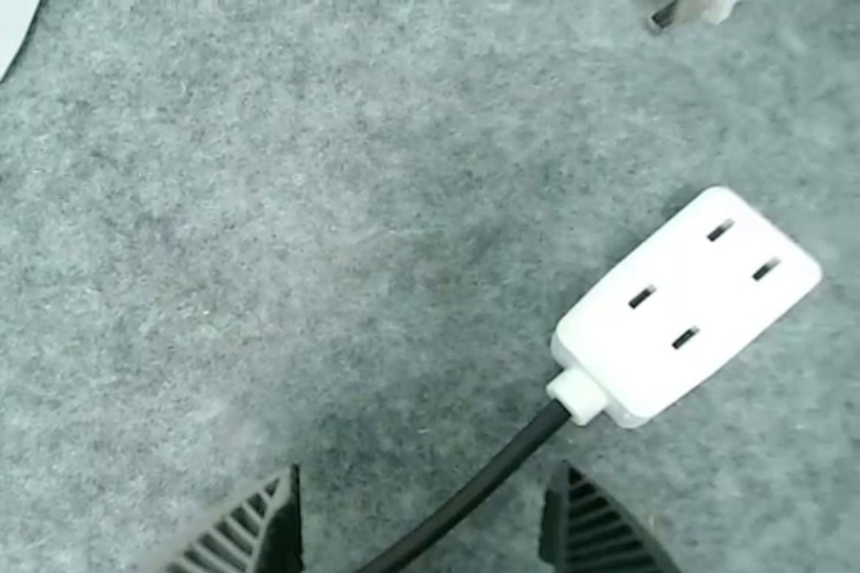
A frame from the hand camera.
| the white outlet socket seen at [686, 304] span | 1.9 inches |
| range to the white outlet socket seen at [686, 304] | 5.7 inches |
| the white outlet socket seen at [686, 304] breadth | 1.2 inches |
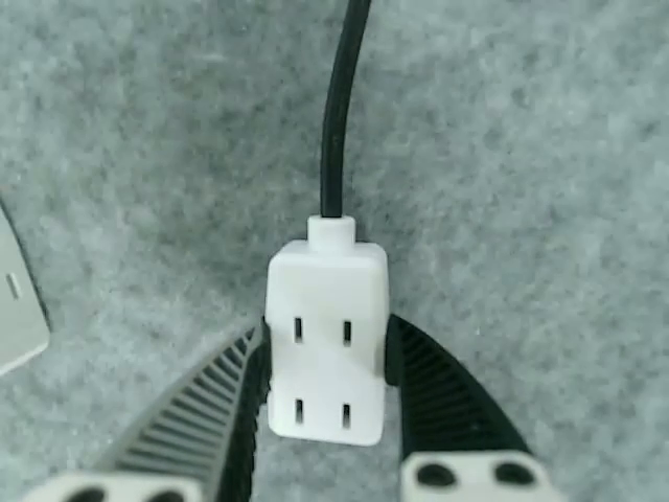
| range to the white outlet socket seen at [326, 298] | 4.3 inches |
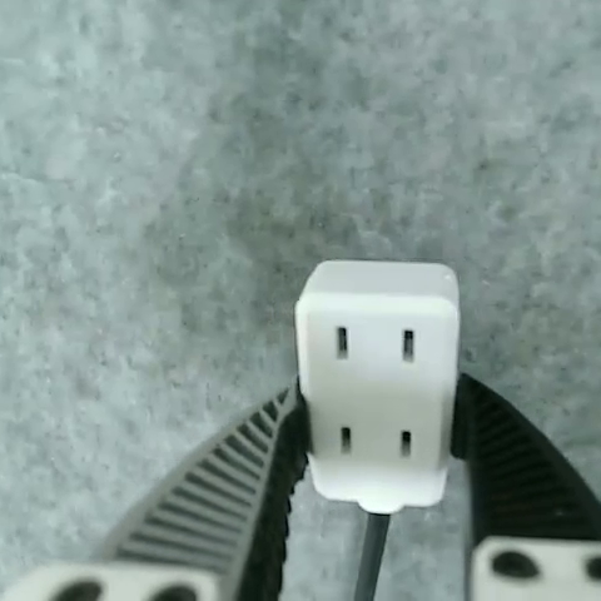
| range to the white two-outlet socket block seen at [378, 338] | 4.3 inches |
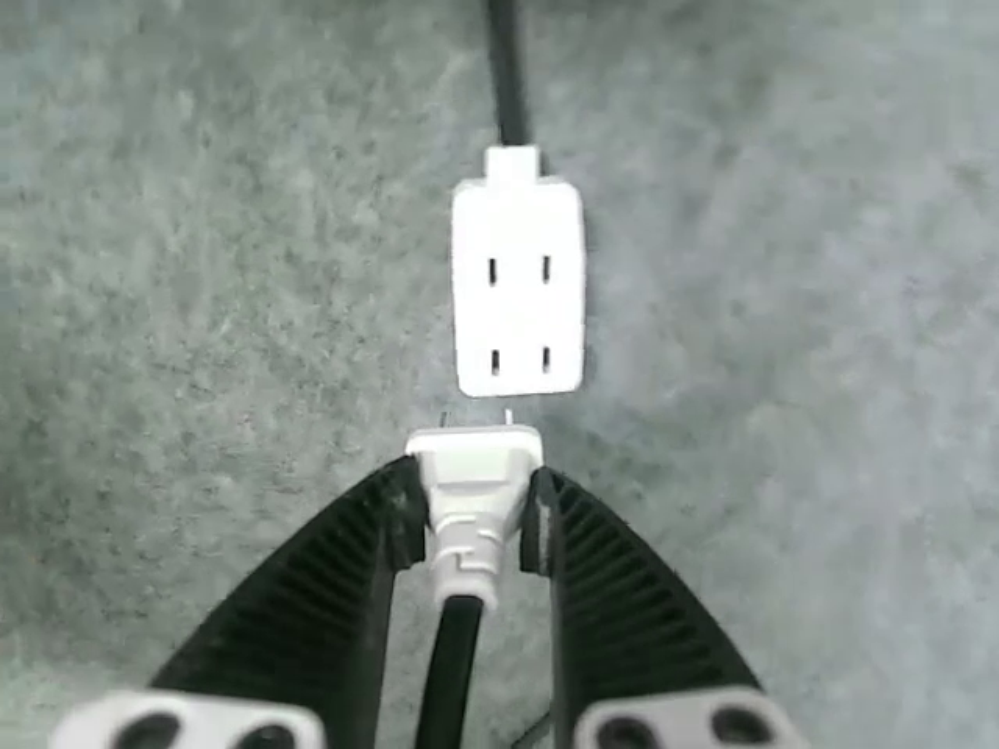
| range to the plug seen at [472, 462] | 5.1 inches |
